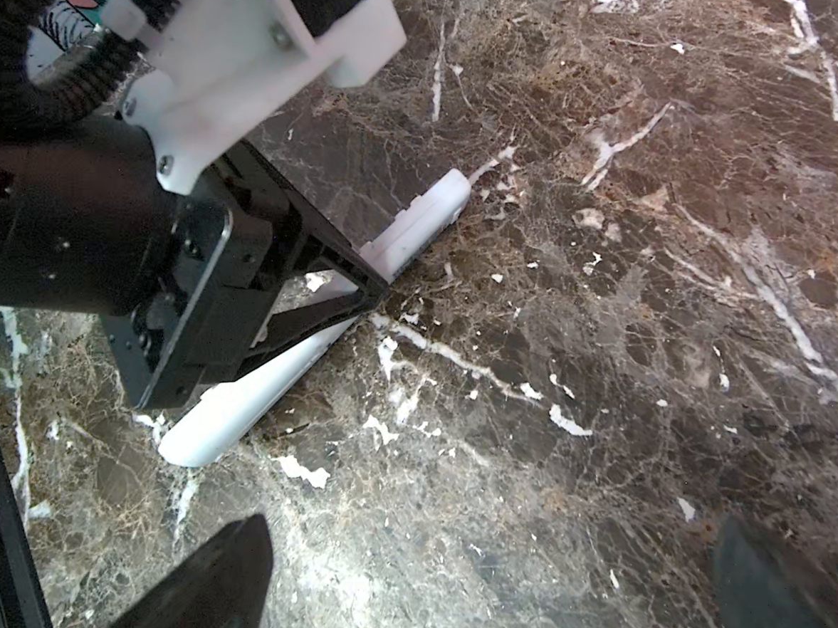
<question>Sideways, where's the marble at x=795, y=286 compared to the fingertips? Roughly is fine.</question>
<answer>About 15 cm right.</answer>
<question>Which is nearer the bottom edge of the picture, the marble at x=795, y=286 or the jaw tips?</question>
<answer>The jaw tips are closer to the bottom edge than the marble at x=795, y=286.</answer>
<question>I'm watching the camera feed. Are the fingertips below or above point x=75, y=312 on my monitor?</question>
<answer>The fingertips appear below point x=75, y=312 in the shot.</answer>
